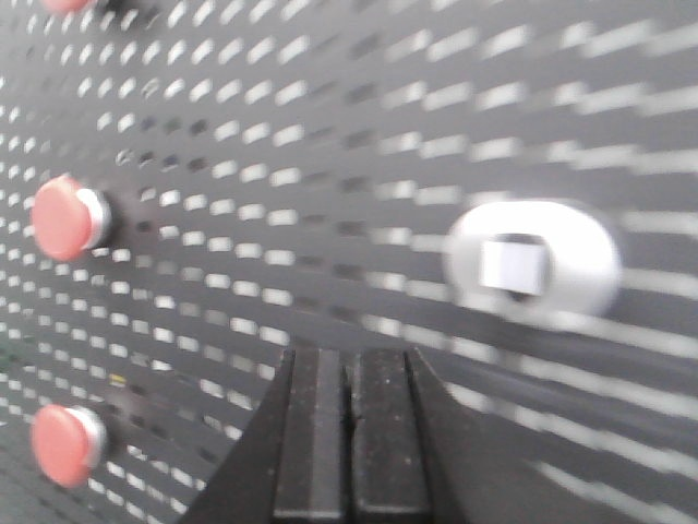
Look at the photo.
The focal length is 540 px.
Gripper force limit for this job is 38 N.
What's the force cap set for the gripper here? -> 38 N
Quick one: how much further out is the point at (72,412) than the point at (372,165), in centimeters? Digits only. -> 9.4
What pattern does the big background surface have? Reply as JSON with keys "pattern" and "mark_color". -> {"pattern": "regular rows of small spots", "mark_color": "white"}
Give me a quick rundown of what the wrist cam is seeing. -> The camera faces a dark panel covered in rows of light spots that look like perforations. Round red pieces are on the left and a white rounded piece with a small square in its middle is on the right. Dark gripper fingers come in from the bottom edge, and parts of the view are blurry.
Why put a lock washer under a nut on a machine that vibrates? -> It helps keep the nut from working loose under vibration.
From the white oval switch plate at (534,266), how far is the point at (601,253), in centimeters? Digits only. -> 1.9
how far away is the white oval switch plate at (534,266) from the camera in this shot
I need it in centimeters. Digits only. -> 15.6
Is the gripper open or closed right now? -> The gripper looks closed, or very nearly so.
